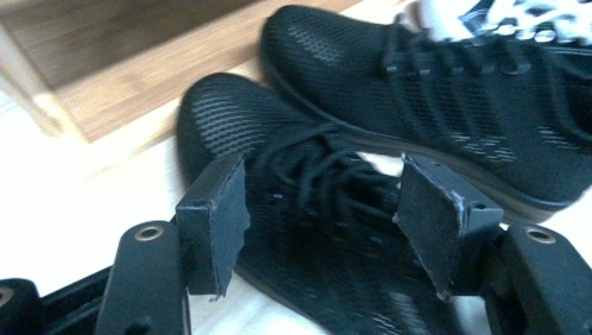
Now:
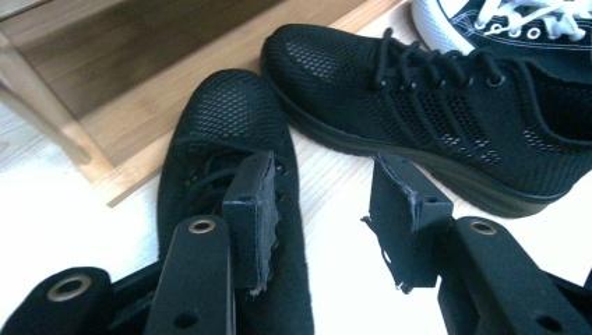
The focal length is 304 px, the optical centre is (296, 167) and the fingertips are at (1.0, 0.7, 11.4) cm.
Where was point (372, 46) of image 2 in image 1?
[379, 31]
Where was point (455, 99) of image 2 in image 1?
[470, 88]
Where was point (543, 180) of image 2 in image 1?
[556, 184]
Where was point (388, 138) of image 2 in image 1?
[393, 132]
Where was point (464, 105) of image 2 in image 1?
[480, 95]
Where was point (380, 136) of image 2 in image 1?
[384, 128]
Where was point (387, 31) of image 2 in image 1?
[395, 18]
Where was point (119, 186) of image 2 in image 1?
[94, 163]
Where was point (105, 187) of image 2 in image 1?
[78, 163]
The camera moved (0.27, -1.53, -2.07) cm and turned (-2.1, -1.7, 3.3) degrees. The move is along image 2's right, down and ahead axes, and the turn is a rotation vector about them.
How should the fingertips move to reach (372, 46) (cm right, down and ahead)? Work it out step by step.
Match in image 1: (379, 31)
Lens distortion: small
Without the rotation = (379, 31) rotated by (2.1, 1.7, -3.3) degrees = (382, 11)
Shift in y = 11 - 46 = -35 px
Pixels from centre = 11 - 167 = -156 px
Depth = (focal length × move down - pixels from centre × move ahead) / shift = (304 × (-1.53) - (-156) × (-2.07)) / (-35) = (-465.12 - 322.92) / (-35) = -788.04 / (-35) = 22.5 cm
Right of the camera = (x - centre x) × depth / focal length = (372 - 296) × 22.5 / 304 = 5.6 cm
Down from the camera = (y - centre y) × depth / focal length = (46 - 167) × 22.5 / 304 = -9.0 cm
Offset = (right, down, depth) - fingertips = (5.6, -9.0, 22.5) - (1.0, 0.7, 11.4) = (4.6, -9.7, 11.1) cm
Between the fingers? no
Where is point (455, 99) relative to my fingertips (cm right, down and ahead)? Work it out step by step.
Match in image 1: (470, 88)
Lens distortion: small
Without the rotation = (470, 88) rotated by (2.1, 1.7, -3.3) degrees = (479, 64)
Shift in y = 64 - 99 = -35 px
Pixels from centre = 64 - 167 = -103 px
Depth = (focal length × move down - pixels from centre × move ahead) / shift = (304 × (-1.53) - (-103) × (-2.07)) / (-35) = (-465.12 - 213.21) / (-35) = -678.33 / (-35) = 19.4 cm
Right of the camera ≈ 10.3 cm
Down from the camera ≈ -4.4 cm
Offset = (right, down, depth) - fingertips = (10.3, -4.4, 19.4) - (1.0, 0.7, 11.4) = (9.3, -5.1, 8.0) cm
Between the fingers? no
